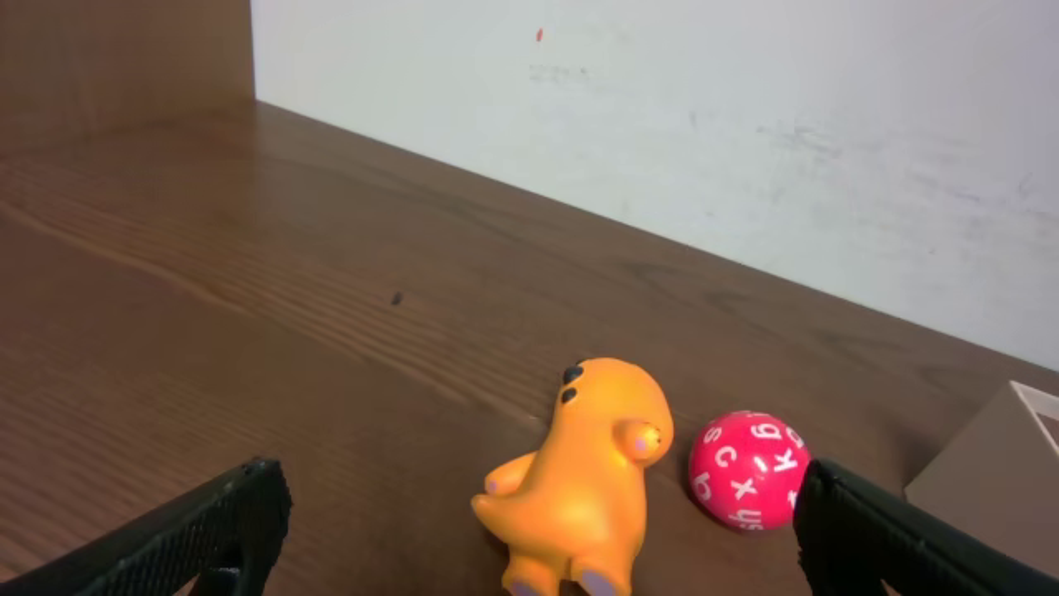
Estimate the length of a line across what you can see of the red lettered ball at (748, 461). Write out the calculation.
Real size: about 6.2 cm
Opposite edges: (729, 524), (763, 415)
Apparent size = sqrt((763 - 729)^2 + (524 - 415)^2) = 114 px
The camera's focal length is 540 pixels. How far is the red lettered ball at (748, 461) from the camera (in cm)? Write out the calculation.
Distance = focal length * real size / apparent size = 540 * 6.2 / 114 = 29.4 cm
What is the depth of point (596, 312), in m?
0.457
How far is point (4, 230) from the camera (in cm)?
37.7
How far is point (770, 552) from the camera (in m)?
0.297
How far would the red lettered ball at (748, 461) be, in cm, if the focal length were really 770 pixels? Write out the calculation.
Distance = focal length * real size / apparent size = 770 * 6.2 / 114 = 41.9 cm
